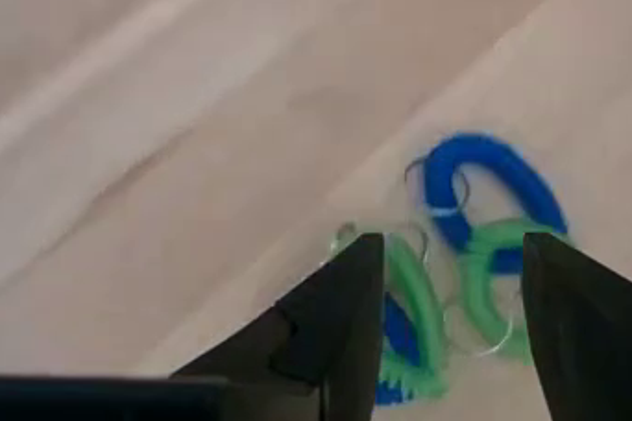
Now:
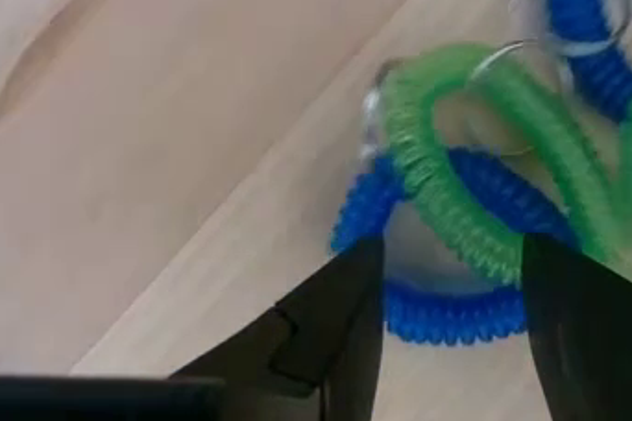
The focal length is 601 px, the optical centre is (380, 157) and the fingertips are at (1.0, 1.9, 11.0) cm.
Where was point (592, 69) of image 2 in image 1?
[447, 224]
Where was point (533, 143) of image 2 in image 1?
[405, 289]
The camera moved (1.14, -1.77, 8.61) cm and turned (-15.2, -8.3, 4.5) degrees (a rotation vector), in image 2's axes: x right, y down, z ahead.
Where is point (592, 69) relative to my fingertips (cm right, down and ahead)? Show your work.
Same point in image 1: (447, 224)
Lens distortion: small
Without the rotation = (447, 224) rotated by (15.2, 8.3, -4.5) degrees = (537, 54)
Parallax in x = 537 - 592 = -55 px
Pixels from centre = 537 - 380 = 157 px
Depth = (focal length * move right - pixels from centre * move ahead) / parallax = (601 * 1.14 - 157 * 8.61) / (-55) = (685.14 - 1351.77) / (-55) = -666.63 / (-55) = 12.1 cm
Right of the camera = (x - centre x) * depth / focal length = (592 - 380) * 12.1 / 601 = 4.3 cm
Down from the camera = (y - centre y) * depth / focal length = (69 - 157) * 12.1 / 601 = -1.8 cm
Offset = (right, down, depth) - fingertips = (4.3, -1.8, 12.1) - (1.0, 1.9, 11.0) = (3.3, -3.7, 1.1) cm
Between the fingers? no
